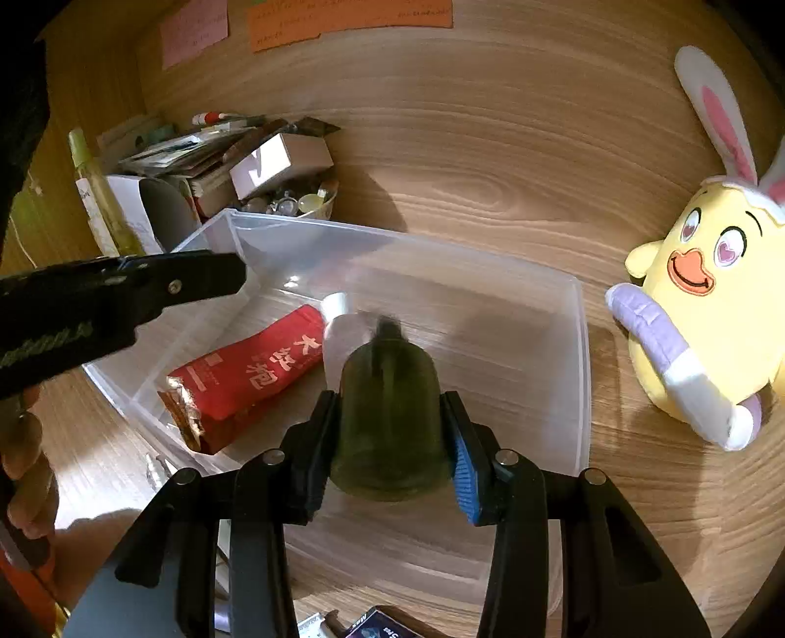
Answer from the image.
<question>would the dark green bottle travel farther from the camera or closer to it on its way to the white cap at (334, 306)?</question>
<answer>farther</answer>
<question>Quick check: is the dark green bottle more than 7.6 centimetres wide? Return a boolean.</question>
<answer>false</answer>
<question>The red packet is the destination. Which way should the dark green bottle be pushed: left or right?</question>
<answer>left</answer>
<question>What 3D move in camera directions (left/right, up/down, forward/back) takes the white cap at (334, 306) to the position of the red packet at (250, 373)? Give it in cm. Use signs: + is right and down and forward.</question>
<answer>(-5.1, 4.3, -2.4)</answer>
